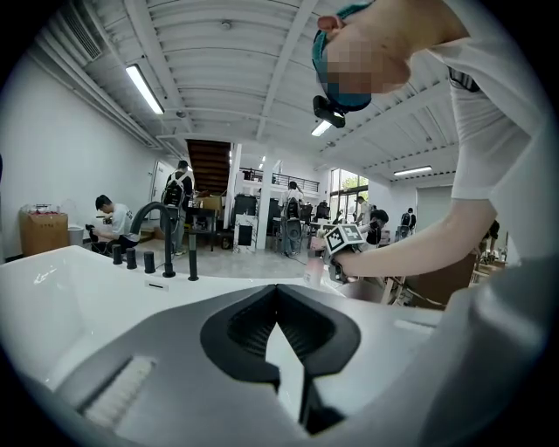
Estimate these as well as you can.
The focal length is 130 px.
Could you figure out which of the spot at pixel <176, 175> and the spot at pixel <202, 154> is farther away?
Answer: the spot at pixel <202, 154>
How far does the spot at pixel <309, 172> lie from the point of view of this shot?
Answer: 5.19 m
how far apart the spot at pixel <397, 211> and the spot at pixel <176, 175>
Answer: 6.86 m
I need to know which of the spot at pixel <210, 271> and the spot at pixel <397, 211> is farther from the camera.
Answer: the spot at pixel <397, 211>
How much distance separates the camera from the spot at pixel <208, 166>?
Answer: 3.74 m
How far off is the spot at pixel <229, 246> from whoever took this picture?
Answer: 2.97 m
